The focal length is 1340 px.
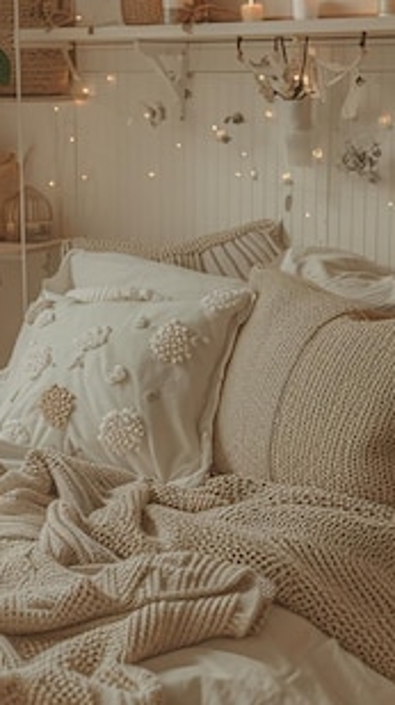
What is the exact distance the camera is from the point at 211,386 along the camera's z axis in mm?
2446

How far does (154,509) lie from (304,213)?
1091 millimetres

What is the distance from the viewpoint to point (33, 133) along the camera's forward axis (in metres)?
3.36

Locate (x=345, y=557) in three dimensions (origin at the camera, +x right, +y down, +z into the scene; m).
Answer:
(0.21, 0.29, 1.88)

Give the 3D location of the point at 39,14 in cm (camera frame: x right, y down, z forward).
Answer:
(-38, -81, 320)

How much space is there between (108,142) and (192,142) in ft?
0.82

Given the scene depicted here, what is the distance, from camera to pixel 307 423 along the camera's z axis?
2208mm

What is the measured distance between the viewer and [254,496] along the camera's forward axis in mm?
2157

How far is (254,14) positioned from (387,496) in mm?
1192

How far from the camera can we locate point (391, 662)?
176 centimetres

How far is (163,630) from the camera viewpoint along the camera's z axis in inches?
64.3

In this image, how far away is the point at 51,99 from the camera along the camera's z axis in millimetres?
3220

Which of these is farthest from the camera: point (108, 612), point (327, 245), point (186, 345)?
point (327, 245)

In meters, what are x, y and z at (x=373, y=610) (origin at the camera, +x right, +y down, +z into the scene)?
(0.24, 0.35, 1.82)

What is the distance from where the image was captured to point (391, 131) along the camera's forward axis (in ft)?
9.14

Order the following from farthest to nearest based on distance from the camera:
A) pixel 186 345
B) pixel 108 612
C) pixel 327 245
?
pixel 327 245 → pixel 186 345 → pixel 108 612

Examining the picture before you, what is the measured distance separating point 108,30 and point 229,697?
1.76 m

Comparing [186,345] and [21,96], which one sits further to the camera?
[21,96]

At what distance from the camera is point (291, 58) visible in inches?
114

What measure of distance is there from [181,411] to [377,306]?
41 cm

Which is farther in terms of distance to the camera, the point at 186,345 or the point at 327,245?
the point at 327,245

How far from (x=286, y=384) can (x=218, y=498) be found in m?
0.26
